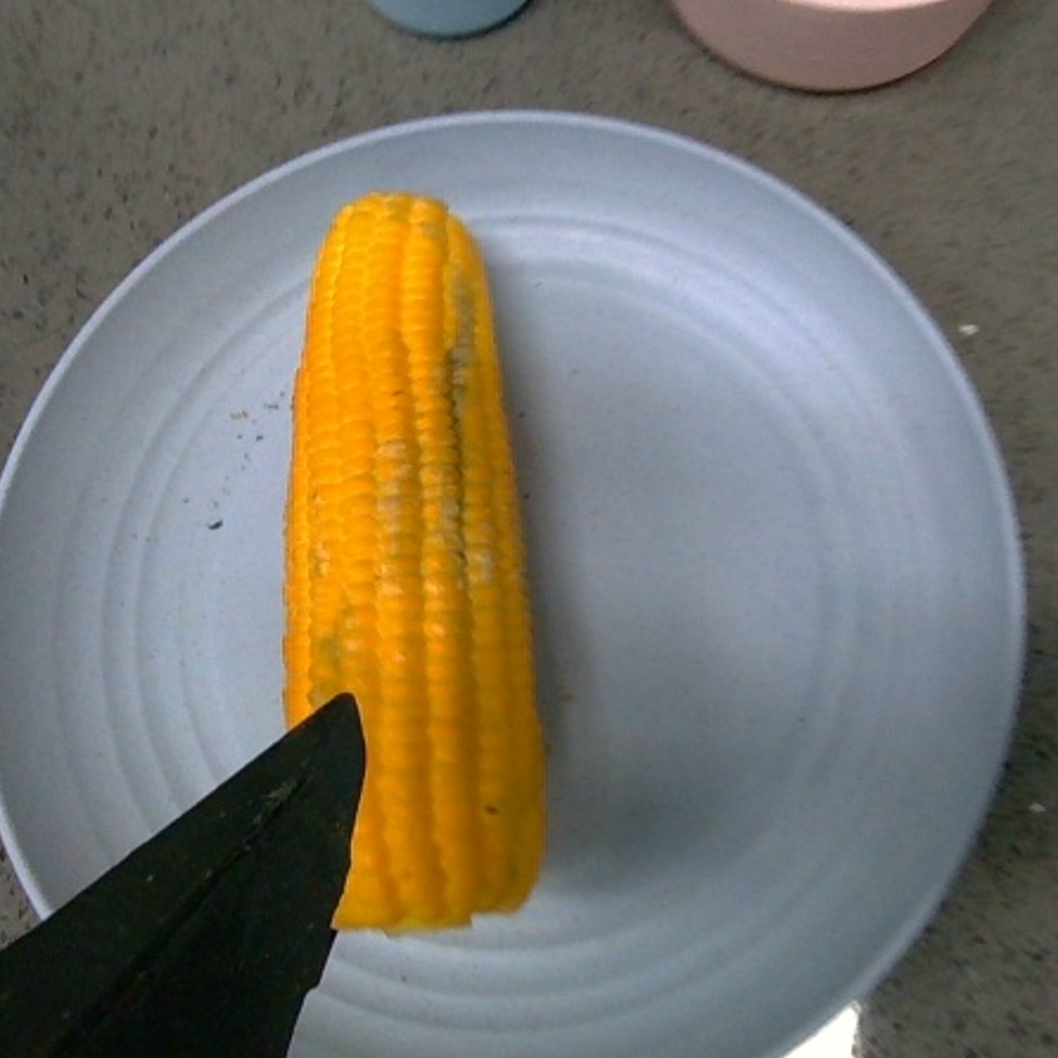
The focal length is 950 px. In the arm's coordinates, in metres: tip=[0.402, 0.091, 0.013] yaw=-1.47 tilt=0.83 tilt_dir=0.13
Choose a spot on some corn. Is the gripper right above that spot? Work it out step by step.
Corn: at (411, 553)
Where the gripper would land: (701, 762)
Offset right in the picture ~ -0.055 m
Offset up in the picture ~ 0.036 m
Picture right, in the arm's axes = (cos(yaw), sin(yaw)) = (cos(-1.47), sin(-1.47)) = (0.101, -0.995)
Picture up, in the arm's axes = (-sin(yaw), cos(yaw)) = (0.995, 0.101)
Move = offset right * picture right + offset up * picture up = -0.055 * (0.101, -0.995) + 0.036 * (0.995, 0.101) = (0.030, 0.058) m
New position = tip + move = (0.402, 0.091) + (0.030, 0.058) = (0.432, 0.149) m
Distance to move = sqrt(0.030**2 + 0.058**2) = 0.065 m
Lined up (within 0.02 m)? 0.065 >= 0.02, so no
